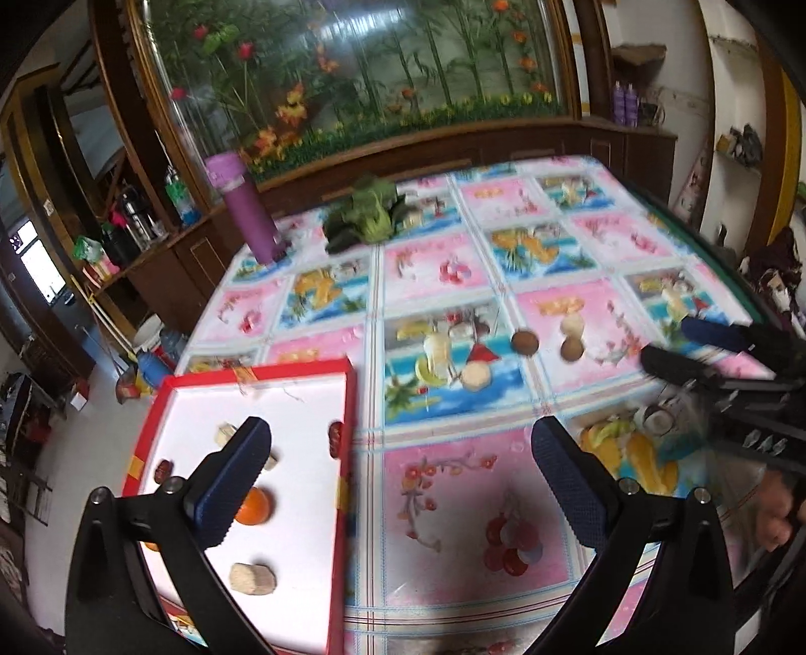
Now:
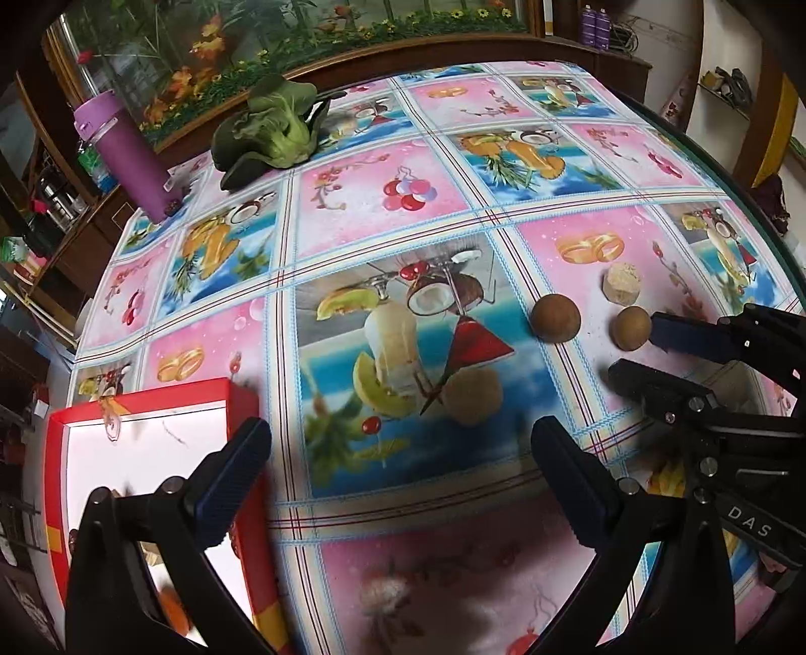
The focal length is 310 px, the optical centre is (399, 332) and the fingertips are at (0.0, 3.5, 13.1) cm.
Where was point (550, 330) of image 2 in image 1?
[521, 349]
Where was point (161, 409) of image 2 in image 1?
[290, 377]
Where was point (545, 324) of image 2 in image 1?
[518, 346]
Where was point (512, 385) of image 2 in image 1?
[498, 375]
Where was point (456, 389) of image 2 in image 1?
[468, 374]
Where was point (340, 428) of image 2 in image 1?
[405, 391]
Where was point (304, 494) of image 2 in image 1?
[379, 424]
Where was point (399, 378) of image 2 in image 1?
[440, 368]
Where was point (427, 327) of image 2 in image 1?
[457, 346]
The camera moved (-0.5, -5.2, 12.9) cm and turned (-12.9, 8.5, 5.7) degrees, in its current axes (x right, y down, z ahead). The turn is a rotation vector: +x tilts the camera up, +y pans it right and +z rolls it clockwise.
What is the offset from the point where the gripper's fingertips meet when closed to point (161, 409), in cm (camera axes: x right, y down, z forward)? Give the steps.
In image 1: (290, 377)
Lens distortion: too large to triangulate
Depth ~ 14.3 cm
Right of the camera ~ -14.5 cm
Down from the camera ~ 4.7 cm
From the fingertips = (right, down, depth) - fingertips = (-14.5, 4.7, 14.3) - (0.0, 3.5, 13.1) = (-14.5, 1.2, 1.2) cm
Between the fingers? no
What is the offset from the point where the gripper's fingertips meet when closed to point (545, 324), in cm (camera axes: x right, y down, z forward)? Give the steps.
In image 1: (518, 346)
Lens distortion: small
Corrected for the turn = (518, 346) rotated by (12.9, -8.5, -5.7) degrees = (467, 267)
Shift in x = 467 - 545 = -78 px
Pixels from centre = 467 - 399 = 68 px
Depth = (focal length * move right - pixels from centre * move ahead) / shift = (310 * (-0.5) - 68 * 12.9) / (-78) = (-155 - 877.2) / (-78) = -1032.2 / (-78) = 13.2 cm
Right of the camera ~ 6.7 cm
Down from the camera ~ -0.4 cm
From the fingertips = (right, down, depth) - fingertips = (6.7, -0.4, 13.2) - (0.0, 3.5, 13.1) = (6.7, -3.9, 0.1) cm
Between the fingers? no
